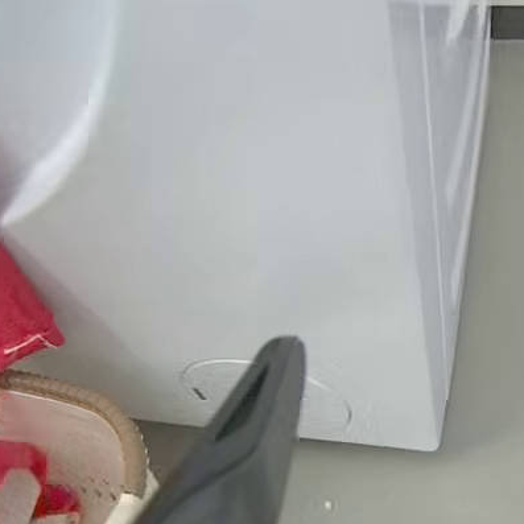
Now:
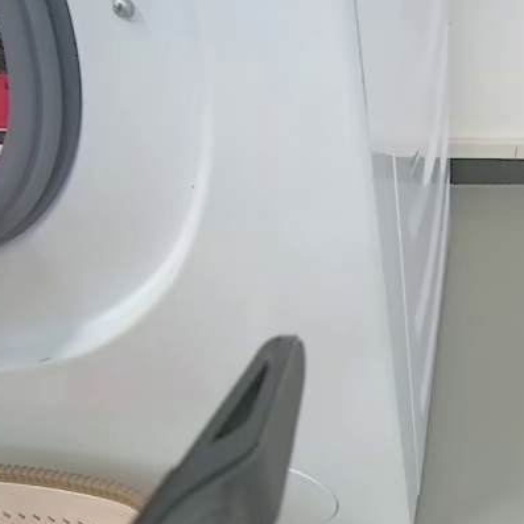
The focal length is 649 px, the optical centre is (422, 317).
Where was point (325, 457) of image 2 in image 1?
[332, 358]
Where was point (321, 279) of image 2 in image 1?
[310, 109]
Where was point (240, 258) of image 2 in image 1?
[192, 76]
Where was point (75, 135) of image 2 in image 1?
out of view
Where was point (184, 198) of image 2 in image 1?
out of view
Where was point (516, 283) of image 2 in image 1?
out of view
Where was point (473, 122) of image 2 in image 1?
out of view
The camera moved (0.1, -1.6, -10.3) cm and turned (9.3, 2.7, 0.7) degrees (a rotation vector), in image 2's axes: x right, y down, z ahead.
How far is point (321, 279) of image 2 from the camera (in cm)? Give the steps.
Match in image 1: (310, 109)
Lens distortion: small
Without the rotation = (310, 109) rotated by (-9.3, -2.7, -0.7) degrees = (281, 221)
Parallax in y = 221 − 279 = -58 px
Pixels from centre = 221 − 317 = -96 px
Depth = (focal length × move down − pixels from centre × move ahead) / parallax = (649 × (-1.6) − (-96) × (-10.3)) / (-58) = (-1038.4 − 988.8) / (-58) = -2027.2 / (-58) = 35.0 cm
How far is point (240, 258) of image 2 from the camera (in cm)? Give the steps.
Match in image 1: (192, 76)
Lens distortion: small
Without the rotation = (192, 76) rotated by (-9.3, -2.7, -0.7) degrees = (166, 190)
Parallax in x = 166 − 240 = -74 px
Pixels from centre = 166 − 422 = -256 px
Depth = (focal length × move right − pixels from centre × move ahead) / parallax = (649 × 0.1 − (-256) × (-10.3)) / (-74) = (64.9 − 2636.8) / (-74) = -2571.9 / (-74) = 34.8 cm
